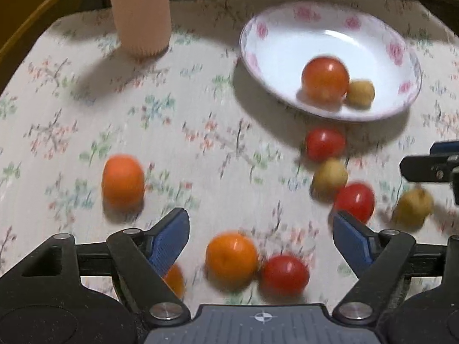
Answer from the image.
Input: If a plate must go to the left of both the small tan fruit at (x=359, y=94) and the small red tomato at (x=284, y=275) in the image, which one must it go beside, the small red tomato at (x=284, y=275) or the small tan fruit at (x=359, y=94)?
A) the small tan fruit
B) the small red tomato
Output: B
Input: After rotating the image 360 degrees, is the orange at (x=232, y=259) on the right or left of the small tan fruit at (x=359, y=94)?
A) left
B) right
Output: A
Input: In a depth map where nearer surfaces are rendered brighter, which of the orange at (x=232, y=259) or the small tan fruit at (x=359, y=94) would appear darker?
A) the orange
B) the small tan fruit
Output: B
Input: Swinging the camera left or right: which one points it more away from the big tomato at (x=325, y=79)?
A) left
B) right
Output: A
